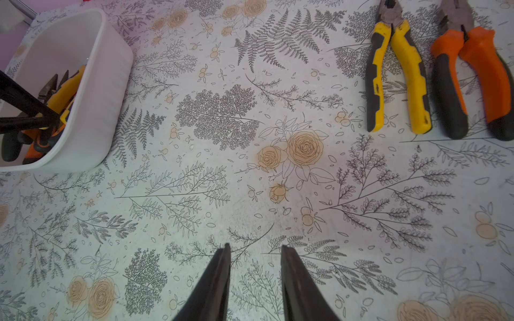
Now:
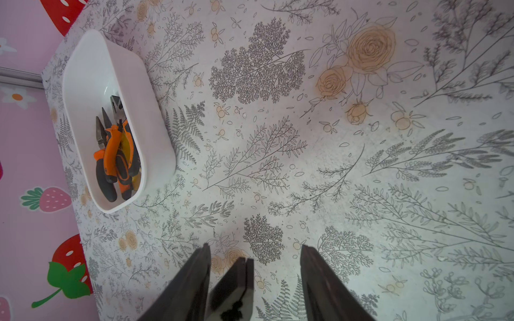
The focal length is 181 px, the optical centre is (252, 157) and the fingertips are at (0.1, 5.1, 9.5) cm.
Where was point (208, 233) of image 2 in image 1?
[92, 248]
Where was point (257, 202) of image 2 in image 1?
[159, 236]
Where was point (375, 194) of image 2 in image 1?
[265, 277]
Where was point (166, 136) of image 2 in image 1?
[112, 127]
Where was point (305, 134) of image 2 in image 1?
[232, 190]
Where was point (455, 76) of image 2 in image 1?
[352, 200]
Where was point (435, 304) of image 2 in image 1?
out of view
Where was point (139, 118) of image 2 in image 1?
[90, 97]
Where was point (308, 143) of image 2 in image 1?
[231, 199]
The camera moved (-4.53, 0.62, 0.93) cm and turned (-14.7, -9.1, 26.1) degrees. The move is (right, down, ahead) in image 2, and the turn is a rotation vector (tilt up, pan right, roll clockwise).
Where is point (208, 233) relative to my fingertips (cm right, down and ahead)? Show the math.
Same point in image 1: (92, 248)
Lens distortion: small, but non-square pixels can throw off triangulation
Depth ~ 28.4 cm
Right of the camera ~ -7.0 cm
Down from the camera ~ 11.1 cm
Offset = (right, down, depth) - fingertips = (-7.0, 11.1, 28.4) - (0.1, 5.1, 9.5) = (-7.1, 6.0, 18.9) cm
Between the fingers? no
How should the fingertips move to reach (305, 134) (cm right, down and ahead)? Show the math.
Same point in image 1: (232, 190)
Lens distortion: small
Without the rotation = (232, 190) rotated by (14.7, 9.1, -26.1) degrees = (266, 144)
Parallax in x = 266 - 305 = -39 px
Pixels from centre = 266 - 252 = 14 px
Depth = (focal length * move right - pixels from centre * move ahead) / parallax = (181 * (-4.53) - 14 * 0.93) / (-39) = (-819.93 - 13.02) / (-39) = -832.95 / (-39) = 21.4 cm
Right of the camera ~ 6.3 cm
Down from the camera ~ -2.5 cm
Offset = (right, down, depth) - fingertips = (6.3, -2.5, 21.4) - (0.1, 5.1, 9.5) = (6.2, -7.6, 11.9) cm
Between the fingers? no
